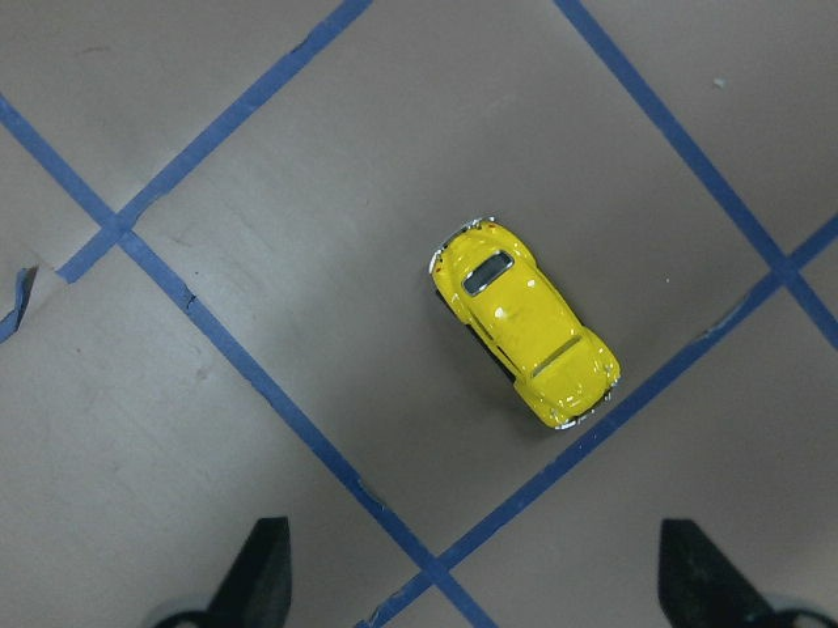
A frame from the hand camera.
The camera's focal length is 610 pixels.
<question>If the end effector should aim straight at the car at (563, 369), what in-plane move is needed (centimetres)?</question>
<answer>5.3 cm right / 1.8 cm up</answer>
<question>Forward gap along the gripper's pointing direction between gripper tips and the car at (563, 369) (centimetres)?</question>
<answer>12.7 cm</answer>
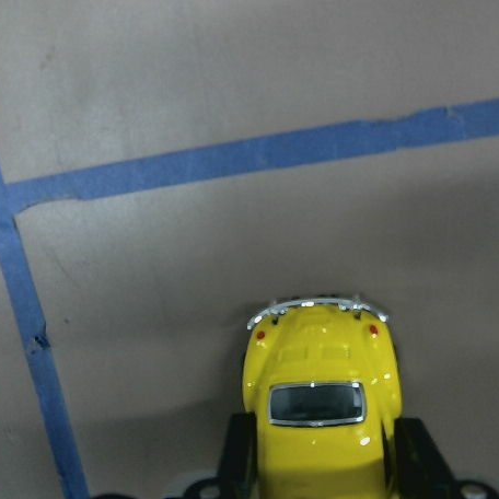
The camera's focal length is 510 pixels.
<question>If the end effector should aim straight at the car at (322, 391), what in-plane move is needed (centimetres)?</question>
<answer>0.3 cm left / 2.8 cm up</answer>
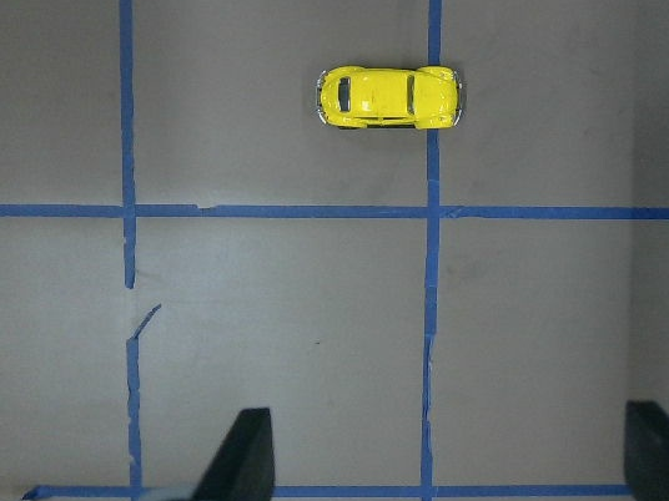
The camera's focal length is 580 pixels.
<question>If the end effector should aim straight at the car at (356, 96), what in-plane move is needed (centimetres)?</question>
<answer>4.7 cm left / 11.0 cm up</answer>
